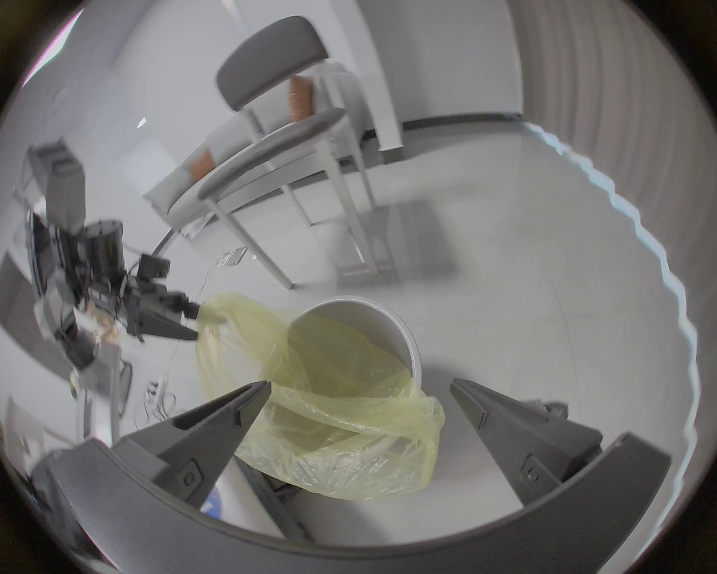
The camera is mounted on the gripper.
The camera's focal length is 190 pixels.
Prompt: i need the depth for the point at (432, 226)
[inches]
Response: 25.8 inches.

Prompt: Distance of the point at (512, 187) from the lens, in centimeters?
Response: 64.3 centimeters.

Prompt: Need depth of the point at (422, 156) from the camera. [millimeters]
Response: 1023 millimeters.

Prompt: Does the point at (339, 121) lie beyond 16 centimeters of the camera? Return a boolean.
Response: True

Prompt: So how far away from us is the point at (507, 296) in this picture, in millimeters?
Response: 430 millimeters.

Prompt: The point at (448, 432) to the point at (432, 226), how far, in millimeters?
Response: 622 millimeters.

